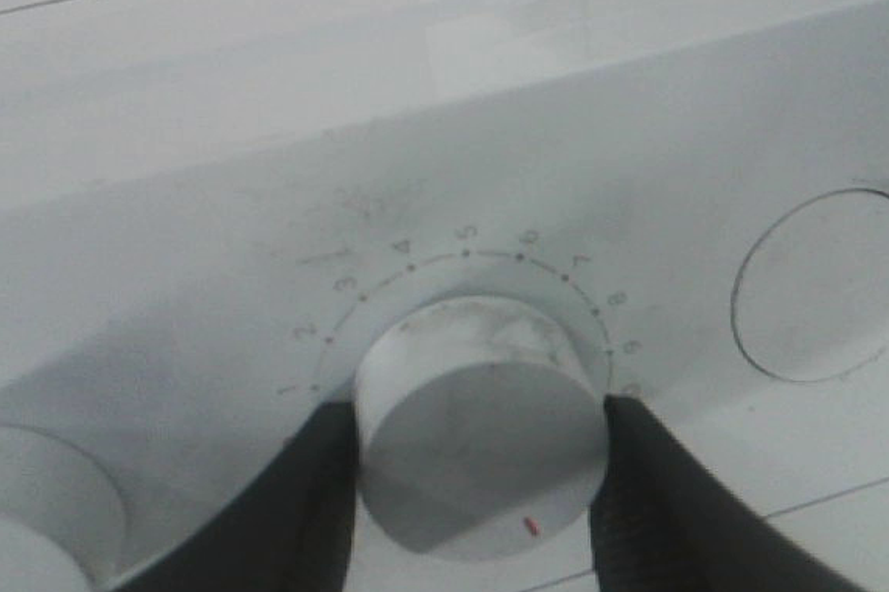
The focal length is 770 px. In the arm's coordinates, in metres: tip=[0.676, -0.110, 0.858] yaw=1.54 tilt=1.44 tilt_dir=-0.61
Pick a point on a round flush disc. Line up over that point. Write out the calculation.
Round flush disc: pixel (830, 283)
Going straight down, the gripper lands at: (471, 463)
Offset right in the image: about -0.014 m, after correcting for the viewing angle (in raw pixels, the point is right of the landing spot)
Offset up in the image: about -0.001 m
Image right, in the arm's axes = (cos(yaw), sin(yaw)) = (cos(1.54), sin(1.54)) = (0.031, 1.000)
Image up, in the arm's axes = (-sin(yaw), cos(yaw)) = (-1.000, 0.031)
Move = offset right * image right + offset up * image up = -0.014 * (0.031, 1.000) + (-0.001) * (-1.000, 0.031) = (0.001, -0.014) m
Target = tip + move = (0.676, -0.110) + (0.001, -0.014) = (0.677, -0.124) m
Length of the move = sqrt(0.001^2 + (-0.014)^2) = 0.014 m
Lined up to begin with (within 0.02 m)? 0.014 < 0.02, so yes
